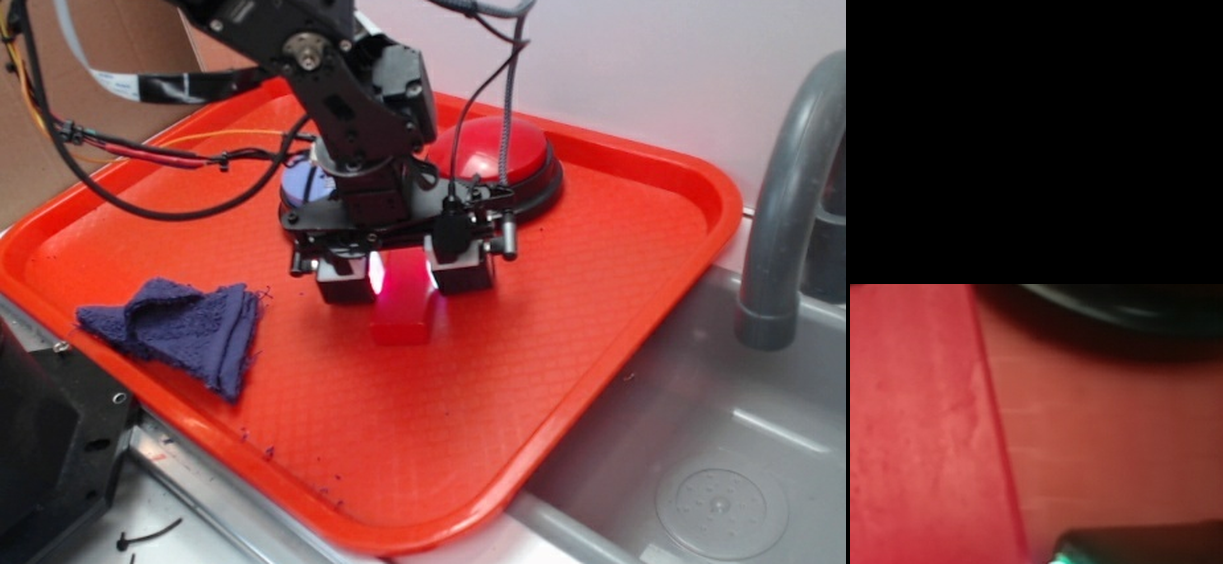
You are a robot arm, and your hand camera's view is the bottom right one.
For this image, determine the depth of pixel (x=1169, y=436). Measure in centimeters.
About 9.1 cm from the camera.

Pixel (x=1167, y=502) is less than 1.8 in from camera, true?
No

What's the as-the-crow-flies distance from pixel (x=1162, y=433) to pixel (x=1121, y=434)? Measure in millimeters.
I'd say 8 mm.

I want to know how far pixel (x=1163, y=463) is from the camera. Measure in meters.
Approximately 0.089 m.

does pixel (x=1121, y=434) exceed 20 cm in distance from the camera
No

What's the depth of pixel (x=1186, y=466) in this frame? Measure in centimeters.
9.0 cm or so.

